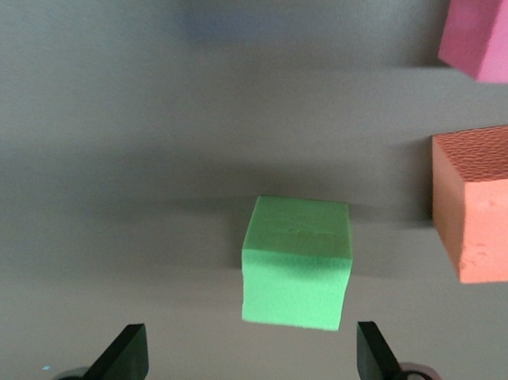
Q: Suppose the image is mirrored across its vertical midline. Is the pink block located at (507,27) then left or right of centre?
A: left
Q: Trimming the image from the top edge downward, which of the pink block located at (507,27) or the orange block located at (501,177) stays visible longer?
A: the orange block
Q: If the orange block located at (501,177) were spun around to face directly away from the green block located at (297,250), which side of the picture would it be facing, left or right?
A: right
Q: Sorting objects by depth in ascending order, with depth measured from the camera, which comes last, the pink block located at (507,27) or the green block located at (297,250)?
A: the green block
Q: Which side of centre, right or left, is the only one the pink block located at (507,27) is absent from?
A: left
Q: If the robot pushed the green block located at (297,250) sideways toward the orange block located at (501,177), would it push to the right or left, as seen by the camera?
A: right
